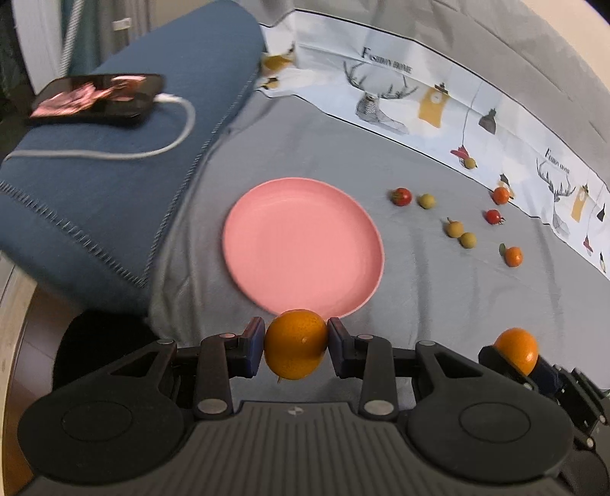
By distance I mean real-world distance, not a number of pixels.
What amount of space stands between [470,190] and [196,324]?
0.565 meters

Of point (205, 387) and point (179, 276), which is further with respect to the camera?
point (179, 276)

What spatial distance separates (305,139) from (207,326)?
34.3 cm

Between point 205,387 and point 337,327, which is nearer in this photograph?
point 205,387

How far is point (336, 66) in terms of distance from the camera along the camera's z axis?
0.560 meters

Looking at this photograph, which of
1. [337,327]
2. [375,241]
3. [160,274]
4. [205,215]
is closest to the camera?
[337,327]

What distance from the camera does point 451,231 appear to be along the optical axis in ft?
1.401

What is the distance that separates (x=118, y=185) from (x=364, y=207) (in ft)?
1.114

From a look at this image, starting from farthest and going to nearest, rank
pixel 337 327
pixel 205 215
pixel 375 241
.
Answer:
pixel 375 241 → pixel 205 215 → pixel 337 327

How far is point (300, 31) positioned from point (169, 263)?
560 mm

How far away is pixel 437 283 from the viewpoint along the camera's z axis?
383 millimetres

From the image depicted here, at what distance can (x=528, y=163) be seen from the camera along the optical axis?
1.879 ft

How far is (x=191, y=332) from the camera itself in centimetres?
27.9

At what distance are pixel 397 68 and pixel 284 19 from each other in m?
0.274

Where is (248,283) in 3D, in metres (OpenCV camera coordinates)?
(-0.056, 0.031, 0.319)

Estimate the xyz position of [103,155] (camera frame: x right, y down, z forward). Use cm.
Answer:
(-16.7, -8.7, 19.2)

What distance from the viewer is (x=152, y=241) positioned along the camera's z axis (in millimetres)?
275

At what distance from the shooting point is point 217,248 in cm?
32.4

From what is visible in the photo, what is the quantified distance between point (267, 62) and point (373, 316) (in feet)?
1.809

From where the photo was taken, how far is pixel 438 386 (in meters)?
0.065

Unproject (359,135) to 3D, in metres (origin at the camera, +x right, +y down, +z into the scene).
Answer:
(0.120, -0.233, 0.506)

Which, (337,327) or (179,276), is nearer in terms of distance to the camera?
(337,327)

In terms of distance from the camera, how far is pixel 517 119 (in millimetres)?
523
